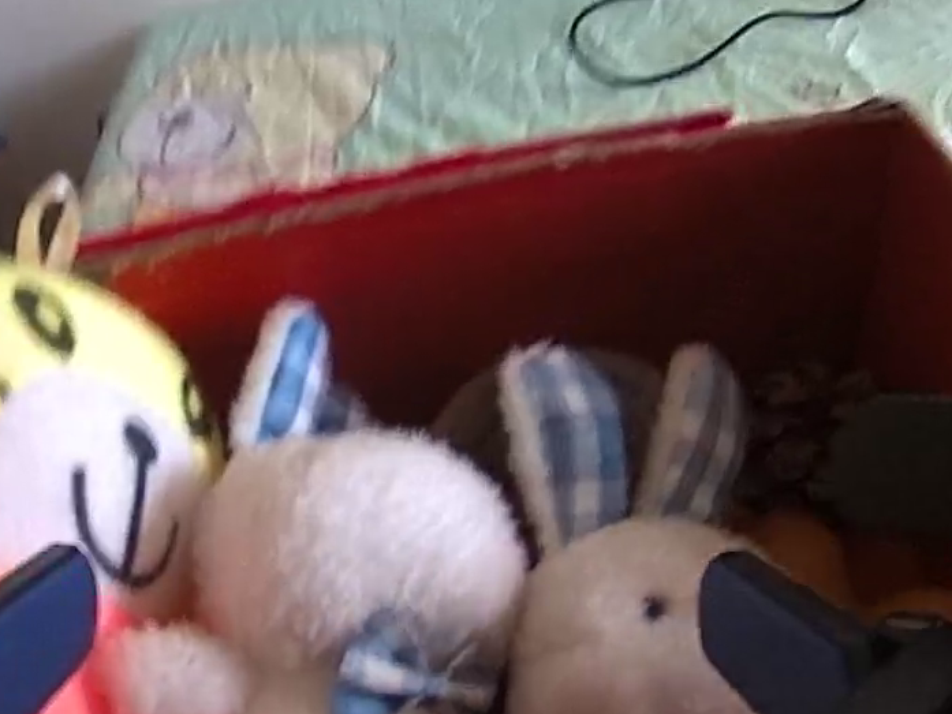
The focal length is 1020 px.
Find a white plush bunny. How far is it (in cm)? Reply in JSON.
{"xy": [357, 565], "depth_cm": 19.4}
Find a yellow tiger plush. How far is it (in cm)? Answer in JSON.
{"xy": [0, 412], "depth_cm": 19.2}
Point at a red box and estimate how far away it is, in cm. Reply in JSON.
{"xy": [842, 239], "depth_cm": 27.9}
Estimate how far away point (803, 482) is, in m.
0.290
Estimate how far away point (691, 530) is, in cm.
22.2
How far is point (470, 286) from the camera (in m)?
0.281
